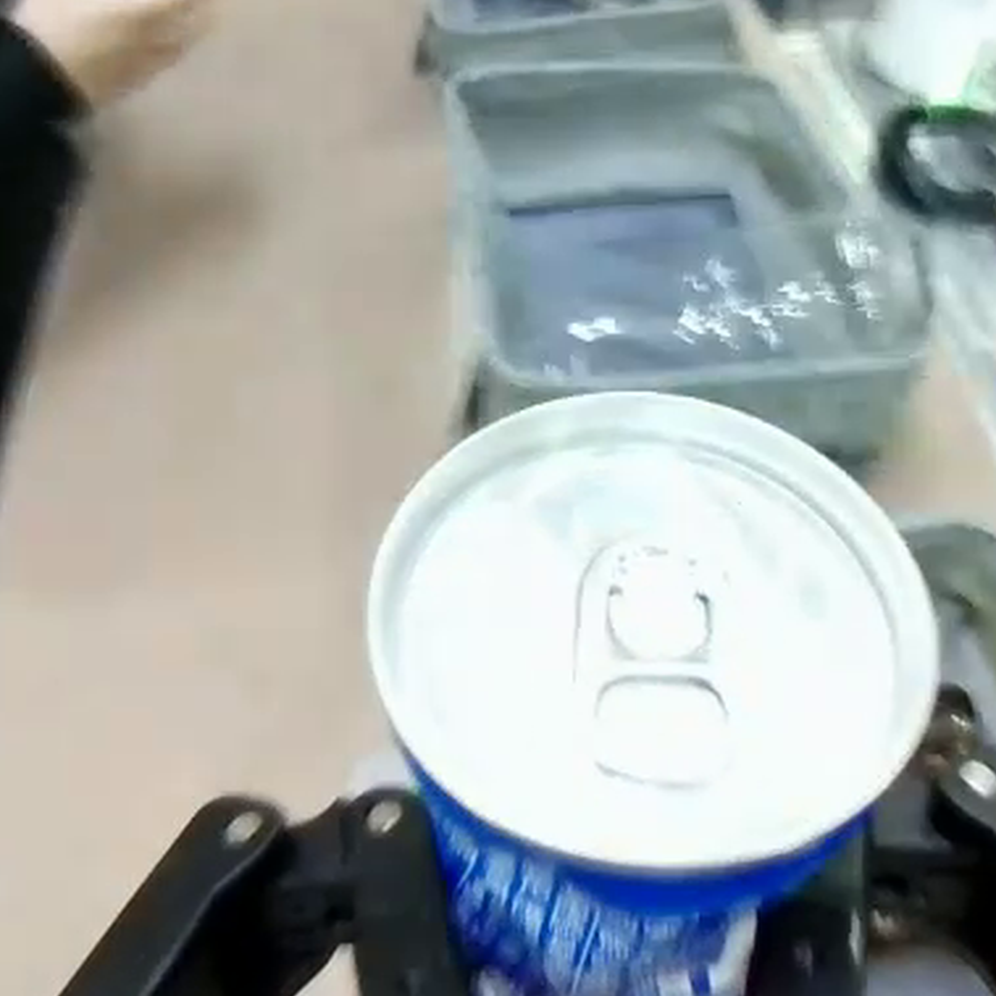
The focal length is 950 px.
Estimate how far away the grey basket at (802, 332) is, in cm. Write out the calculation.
True size ≈ 22.1 cm
Opposite edges: (459, 233), (925, 274)
Size in pixels = √((925 − 459)² + (274 − 233)²) = 468 px
Depth = focal length × true size ÷ size in pixels = 950 × 22.1 ÷ 468 = 44.9 cm
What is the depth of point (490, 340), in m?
0.404
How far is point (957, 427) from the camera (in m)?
0.509
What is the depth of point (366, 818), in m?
0.106
